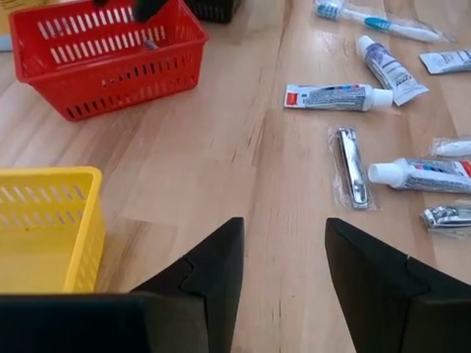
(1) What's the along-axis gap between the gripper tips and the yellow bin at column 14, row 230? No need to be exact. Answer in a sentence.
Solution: It's 10 cm.
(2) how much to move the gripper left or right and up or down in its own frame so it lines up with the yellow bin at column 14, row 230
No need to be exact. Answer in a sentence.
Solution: Move 18 cm left and 5 cm down.
